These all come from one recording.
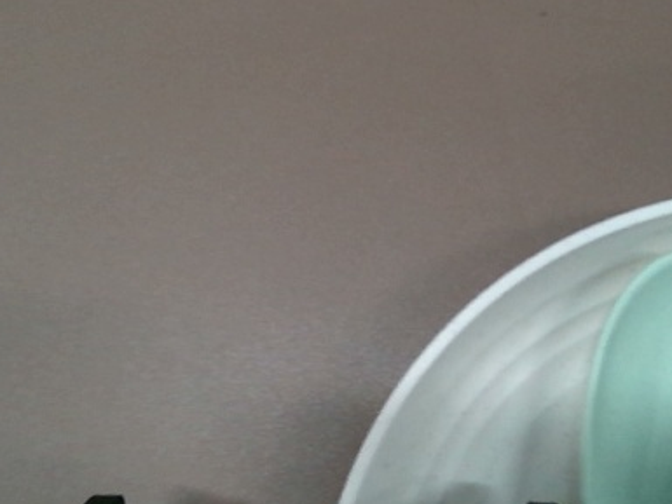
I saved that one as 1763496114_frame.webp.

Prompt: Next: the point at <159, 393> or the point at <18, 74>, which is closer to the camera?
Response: the point at <159, 393>

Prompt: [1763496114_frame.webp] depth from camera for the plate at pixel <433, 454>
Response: 165 millimeters

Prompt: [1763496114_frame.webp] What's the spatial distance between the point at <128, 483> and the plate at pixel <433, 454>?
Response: 82 millimeters

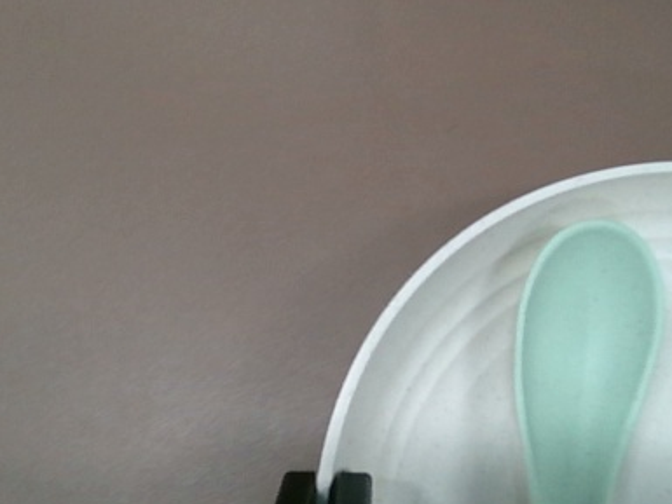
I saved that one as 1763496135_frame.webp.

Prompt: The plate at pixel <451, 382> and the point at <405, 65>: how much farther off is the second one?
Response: 53 millimeters

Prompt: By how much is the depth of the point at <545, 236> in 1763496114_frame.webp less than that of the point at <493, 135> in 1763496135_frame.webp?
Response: 39 millimeters

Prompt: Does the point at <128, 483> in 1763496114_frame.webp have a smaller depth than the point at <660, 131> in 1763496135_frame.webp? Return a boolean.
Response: true

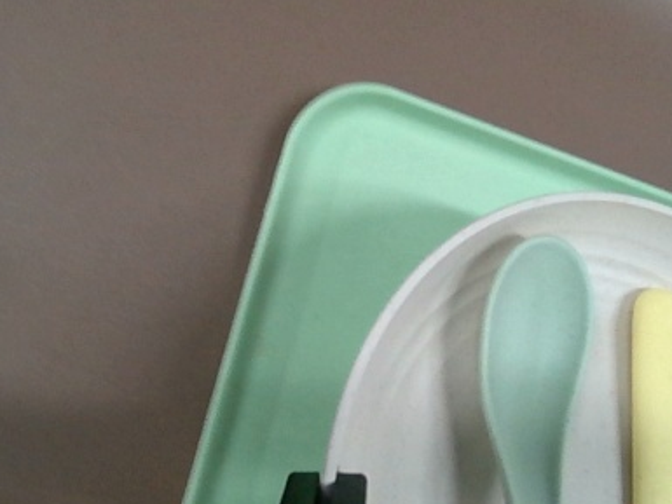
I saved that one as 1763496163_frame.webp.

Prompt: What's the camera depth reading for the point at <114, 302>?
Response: 245 millimeters

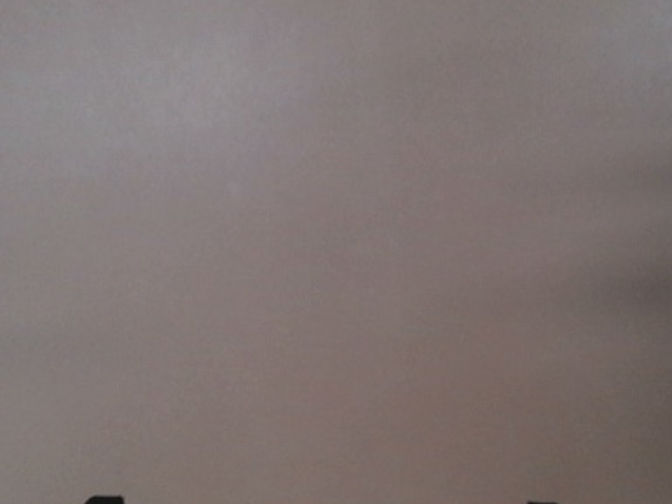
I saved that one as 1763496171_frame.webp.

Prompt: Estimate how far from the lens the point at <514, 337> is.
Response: 603 millimeters

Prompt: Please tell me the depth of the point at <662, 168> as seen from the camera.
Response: 562 millimeters

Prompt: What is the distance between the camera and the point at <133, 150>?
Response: 613 millimeters

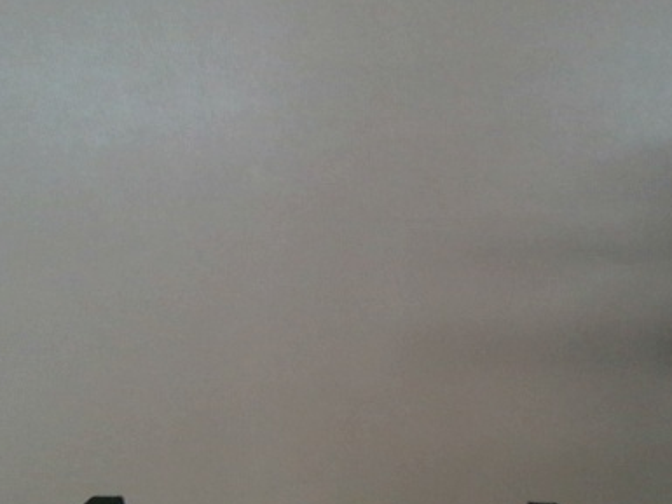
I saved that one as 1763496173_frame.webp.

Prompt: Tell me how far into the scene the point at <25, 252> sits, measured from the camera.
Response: 648 millimeters

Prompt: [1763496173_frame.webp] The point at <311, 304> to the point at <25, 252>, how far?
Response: 273 millimeters

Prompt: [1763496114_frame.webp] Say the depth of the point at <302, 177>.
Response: 195 millimeters

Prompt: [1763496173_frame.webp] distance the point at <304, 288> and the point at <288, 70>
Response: 200 millimeters

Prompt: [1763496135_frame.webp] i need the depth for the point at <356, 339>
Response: 199 millimeters

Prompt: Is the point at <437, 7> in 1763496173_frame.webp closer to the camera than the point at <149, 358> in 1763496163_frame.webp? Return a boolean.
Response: false

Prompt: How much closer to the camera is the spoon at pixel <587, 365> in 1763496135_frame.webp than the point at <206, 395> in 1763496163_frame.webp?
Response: 82 millimeters

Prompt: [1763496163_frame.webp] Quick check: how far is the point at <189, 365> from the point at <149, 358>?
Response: 14 millimeters

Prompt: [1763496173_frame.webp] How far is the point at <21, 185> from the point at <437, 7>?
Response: 412 millimeters

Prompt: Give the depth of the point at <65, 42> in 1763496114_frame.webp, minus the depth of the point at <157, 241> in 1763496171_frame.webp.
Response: -400 millimeters

